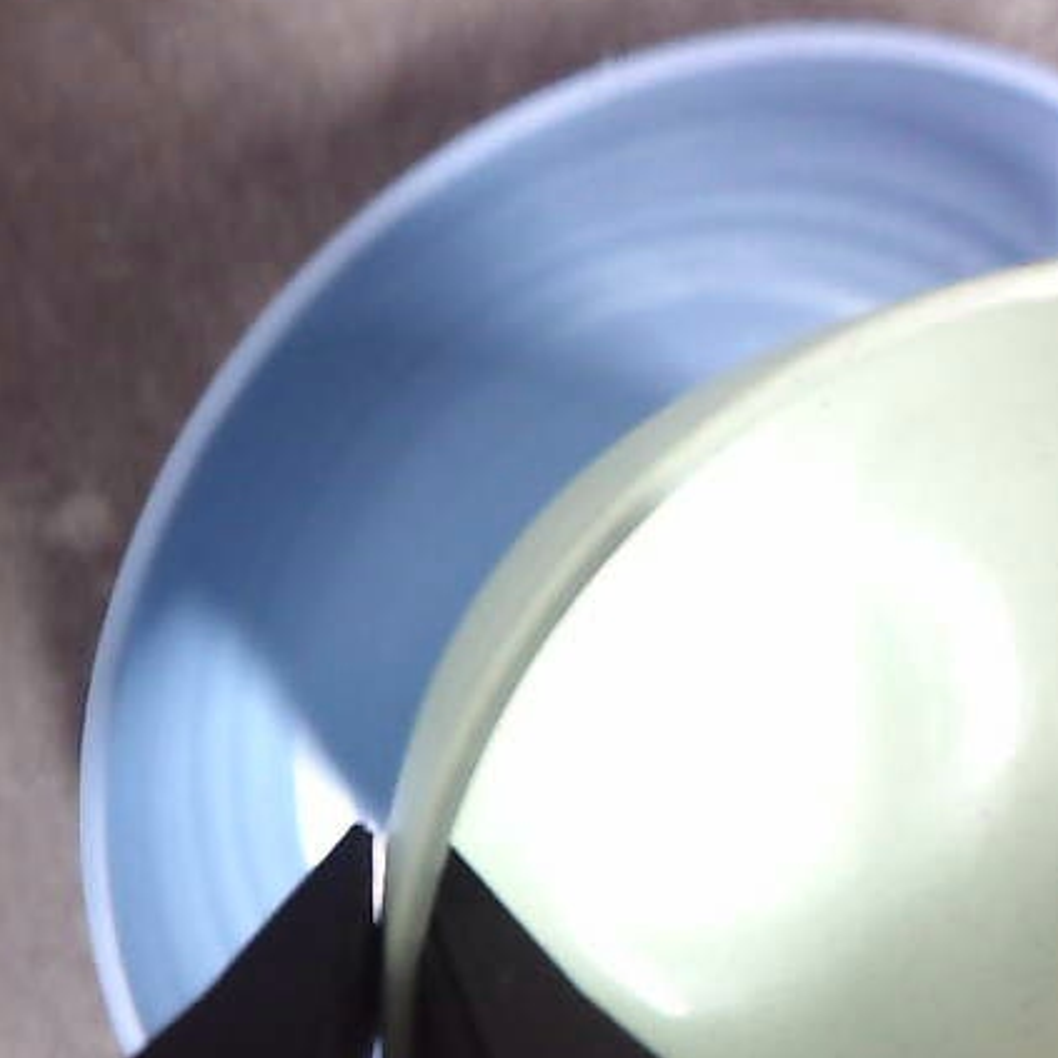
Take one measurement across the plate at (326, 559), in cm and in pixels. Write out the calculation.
Real size ≈ 15.4 cm
Edges: (84, 753), (996, 57)
Size in the image = sqrt((996 - 84)^2 + (753 - 57)^2) = 1147 px
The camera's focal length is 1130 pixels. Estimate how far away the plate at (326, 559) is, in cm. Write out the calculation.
Depth = focal length * real size / size in the image = 1130 * 15.4 / 1147 = 15.2 cm
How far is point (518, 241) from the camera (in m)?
0.156
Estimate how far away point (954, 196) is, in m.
0.169
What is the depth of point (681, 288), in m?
0.169
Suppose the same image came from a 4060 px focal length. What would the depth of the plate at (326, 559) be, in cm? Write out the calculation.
Depth = focal length * real size / size in the image = 4060 * 15.4 / 1147 = 54.5 cm
